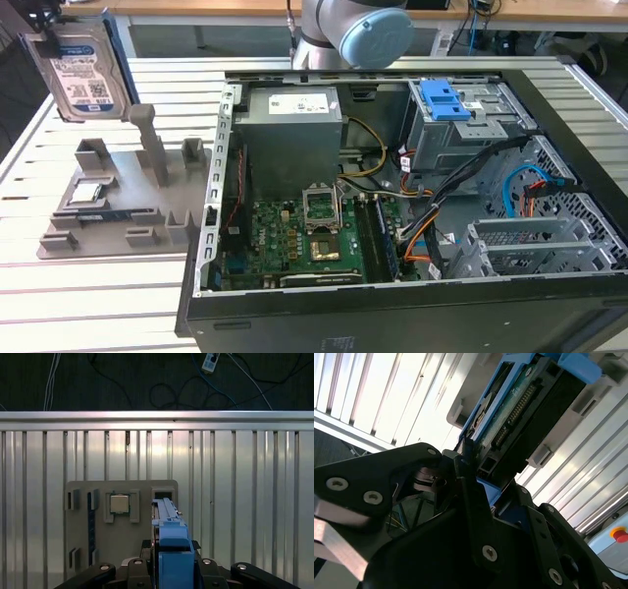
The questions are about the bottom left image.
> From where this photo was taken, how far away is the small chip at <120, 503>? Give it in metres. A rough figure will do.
0.35 metres
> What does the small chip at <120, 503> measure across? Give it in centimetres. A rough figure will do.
3 centimetres
